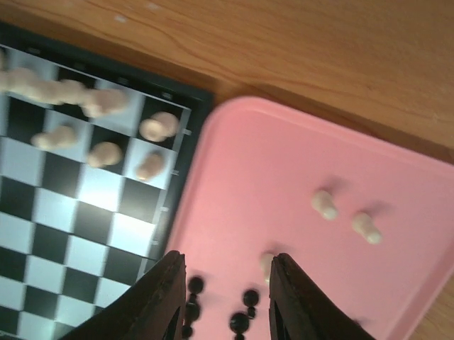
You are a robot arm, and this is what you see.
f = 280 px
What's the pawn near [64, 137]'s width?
12 mm
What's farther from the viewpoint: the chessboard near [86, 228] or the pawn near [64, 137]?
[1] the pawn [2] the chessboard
2
